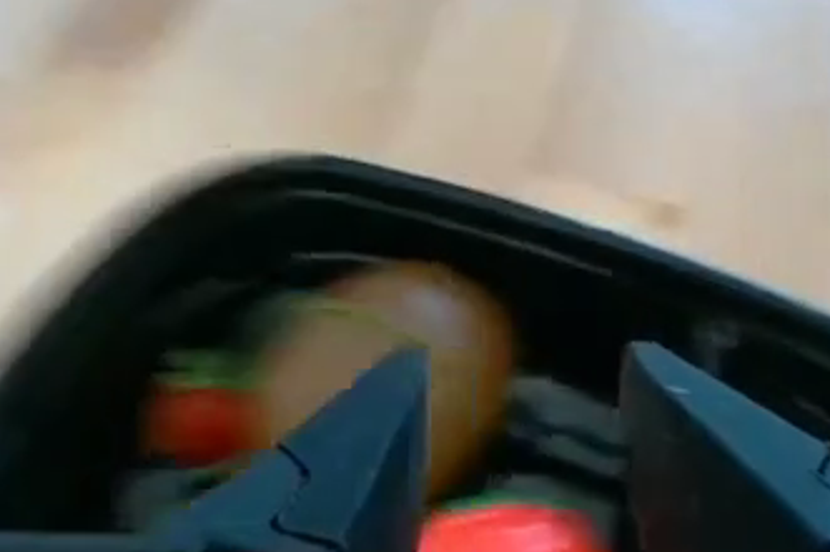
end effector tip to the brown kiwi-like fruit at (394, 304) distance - 8 cm
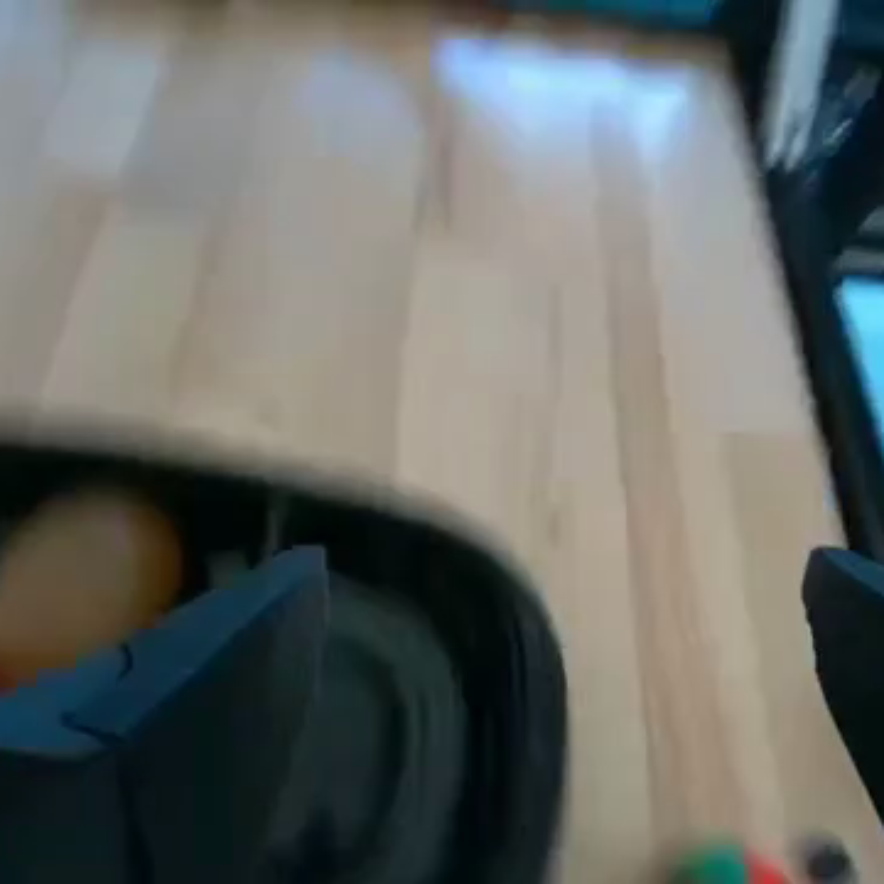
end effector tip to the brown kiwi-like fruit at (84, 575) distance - 18 cm
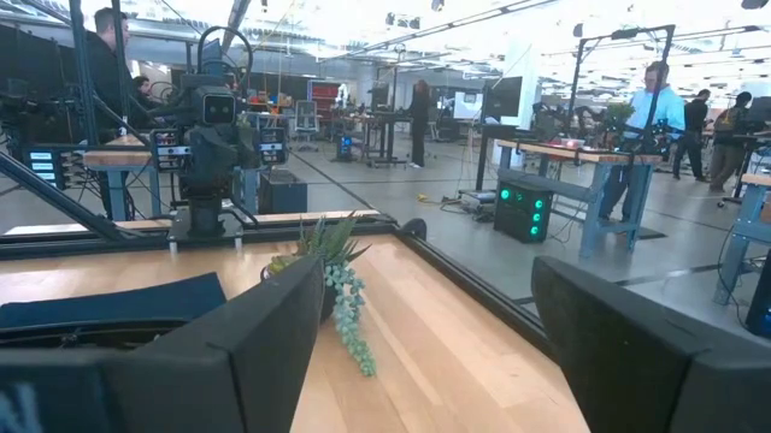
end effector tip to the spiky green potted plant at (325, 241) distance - 37 cm
